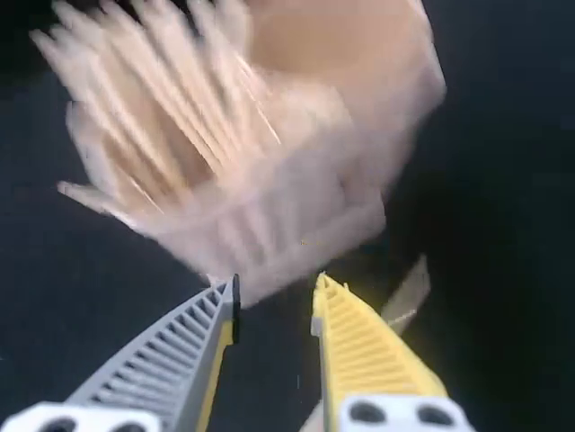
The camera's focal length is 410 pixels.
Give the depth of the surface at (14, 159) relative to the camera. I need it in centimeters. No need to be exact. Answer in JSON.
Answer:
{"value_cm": 40}
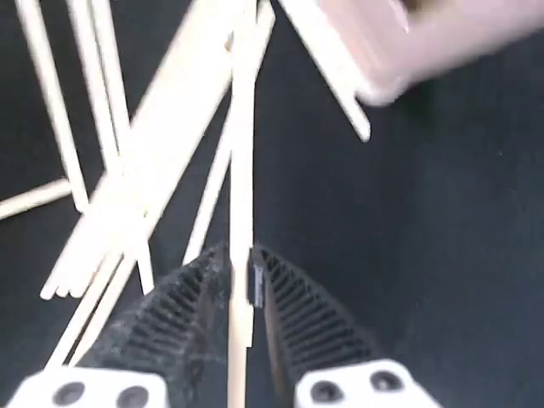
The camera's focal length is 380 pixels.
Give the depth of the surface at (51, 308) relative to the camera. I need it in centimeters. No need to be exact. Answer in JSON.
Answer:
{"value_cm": 18}
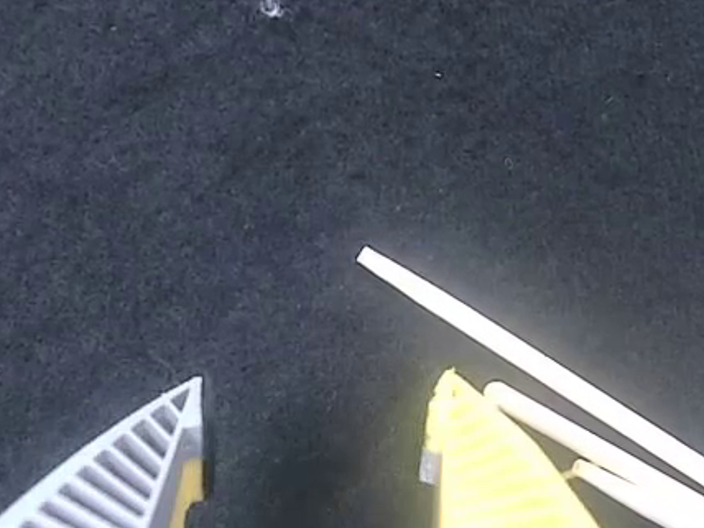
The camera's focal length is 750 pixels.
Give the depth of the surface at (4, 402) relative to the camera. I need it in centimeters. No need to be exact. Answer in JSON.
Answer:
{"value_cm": 15}
